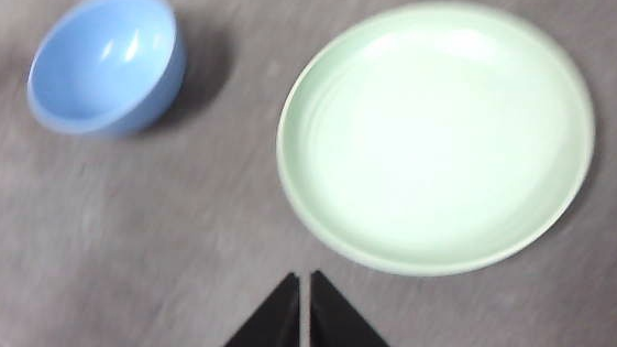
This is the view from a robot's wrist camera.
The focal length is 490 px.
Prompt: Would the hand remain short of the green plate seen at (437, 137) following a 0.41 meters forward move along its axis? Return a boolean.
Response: False

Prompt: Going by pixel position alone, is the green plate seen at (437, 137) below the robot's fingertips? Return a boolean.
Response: False.

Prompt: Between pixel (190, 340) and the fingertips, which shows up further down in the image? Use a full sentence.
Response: In the image, pixel (190, 340) appears further down.

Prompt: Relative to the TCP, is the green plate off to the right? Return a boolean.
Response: True

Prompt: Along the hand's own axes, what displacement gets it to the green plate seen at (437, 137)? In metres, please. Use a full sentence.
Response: Shift 0.094 meters to the right, 0.033 meters down and 0.228 meters forward.

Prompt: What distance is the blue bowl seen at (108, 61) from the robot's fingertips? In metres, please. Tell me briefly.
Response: roughly 0.400 meters

